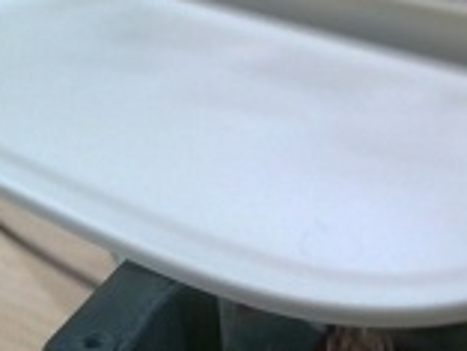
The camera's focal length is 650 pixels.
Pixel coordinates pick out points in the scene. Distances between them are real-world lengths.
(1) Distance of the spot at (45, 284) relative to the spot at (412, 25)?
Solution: 20.9 centimeters
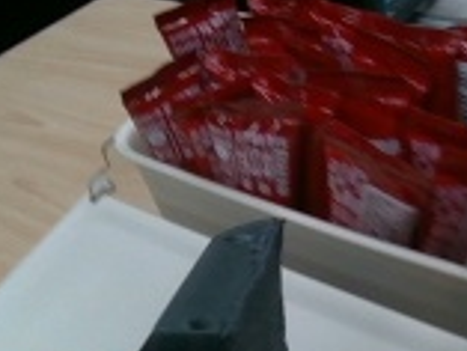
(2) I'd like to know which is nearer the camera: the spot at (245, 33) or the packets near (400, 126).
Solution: the packets near (400, 126)
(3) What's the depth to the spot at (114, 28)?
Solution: 62.2 centimeters
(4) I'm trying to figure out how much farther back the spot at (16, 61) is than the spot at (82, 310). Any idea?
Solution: 42.2 centimeters
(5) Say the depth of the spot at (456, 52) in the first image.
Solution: 13.8 centimeters
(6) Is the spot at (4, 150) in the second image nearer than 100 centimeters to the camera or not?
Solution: yes
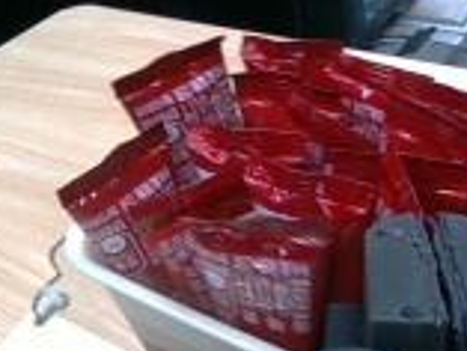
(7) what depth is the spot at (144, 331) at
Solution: 14.9 centimeters
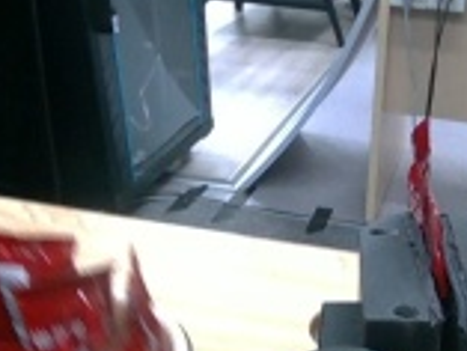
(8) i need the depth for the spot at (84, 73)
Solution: 150.2 centimeters
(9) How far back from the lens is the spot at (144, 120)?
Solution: 192.5 centimeters
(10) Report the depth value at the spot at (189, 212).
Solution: 184.9 centimeters
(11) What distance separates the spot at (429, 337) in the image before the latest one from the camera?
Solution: 7.3 centimeters
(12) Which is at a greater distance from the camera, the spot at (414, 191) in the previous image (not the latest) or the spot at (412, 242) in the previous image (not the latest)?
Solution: the spot at (414, 191) in the previous image (not the latest)
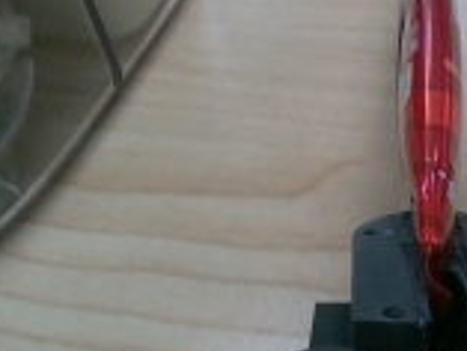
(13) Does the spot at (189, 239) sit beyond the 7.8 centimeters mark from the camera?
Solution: yes
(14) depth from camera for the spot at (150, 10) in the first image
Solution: 18.5 centimeters
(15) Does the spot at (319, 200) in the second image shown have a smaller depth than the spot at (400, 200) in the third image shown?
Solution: no
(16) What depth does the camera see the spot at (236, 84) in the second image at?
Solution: 18.7 centimeters
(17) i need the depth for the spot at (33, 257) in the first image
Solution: 31.0 centimeters
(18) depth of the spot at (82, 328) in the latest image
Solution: 13.7 centimeters
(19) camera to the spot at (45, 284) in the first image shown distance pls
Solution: 29.6 centimeters
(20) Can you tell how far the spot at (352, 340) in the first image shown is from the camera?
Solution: 12.6 centimeters
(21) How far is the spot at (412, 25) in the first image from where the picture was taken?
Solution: 14.2 centimeters
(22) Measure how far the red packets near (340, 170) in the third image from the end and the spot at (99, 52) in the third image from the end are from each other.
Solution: 44.6 centimeters
